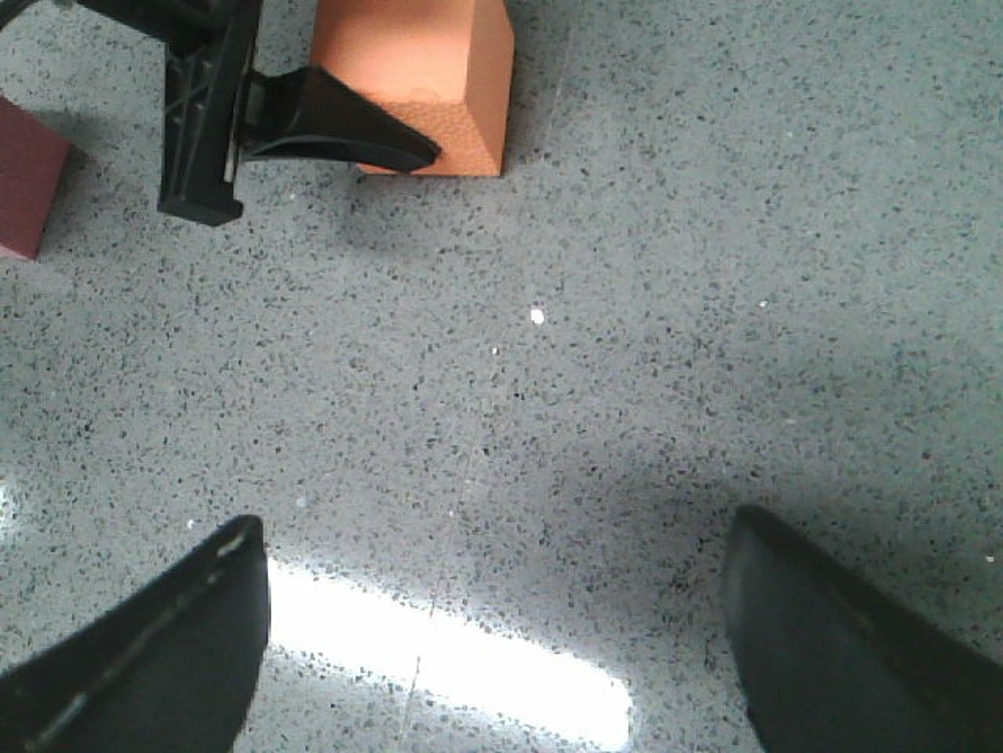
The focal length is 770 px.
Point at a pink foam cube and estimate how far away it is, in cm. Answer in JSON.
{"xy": [33, 149], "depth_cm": 34.4}
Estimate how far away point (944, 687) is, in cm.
7.0
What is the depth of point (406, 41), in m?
0.269
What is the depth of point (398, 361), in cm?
30.8
